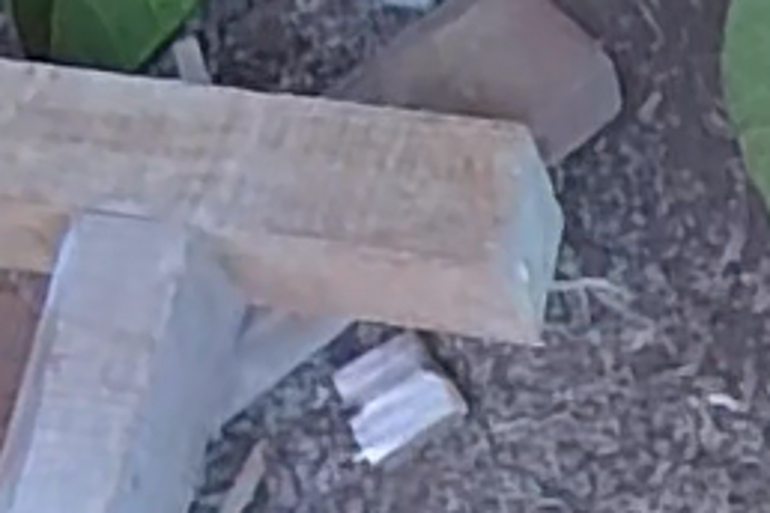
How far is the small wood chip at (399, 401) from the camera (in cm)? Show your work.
Opposite edges: (354, 454), (458, 388)
Actual size ≈ 3.5 cm
Apparent size = sqrt((458 - 354)^2 + (454 - 388)^2) = 123 px
Focal length ≈ 1660 px
Depth = focal length * actual size / apparent size = 1660 * 3.5 / 123 = 47.2 cm
